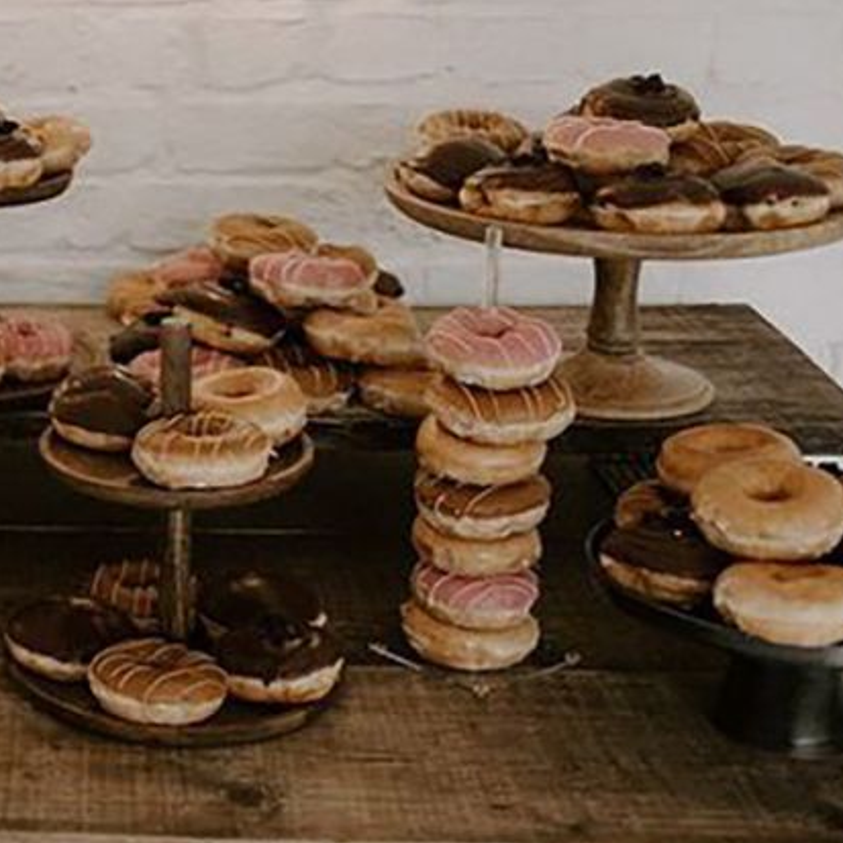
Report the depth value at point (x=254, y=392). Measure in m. 2.00 m
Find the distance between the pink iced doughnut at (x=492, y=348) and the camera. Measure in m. 1.98 m
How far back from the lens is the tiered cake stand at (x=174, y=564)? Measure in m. 1.99 m
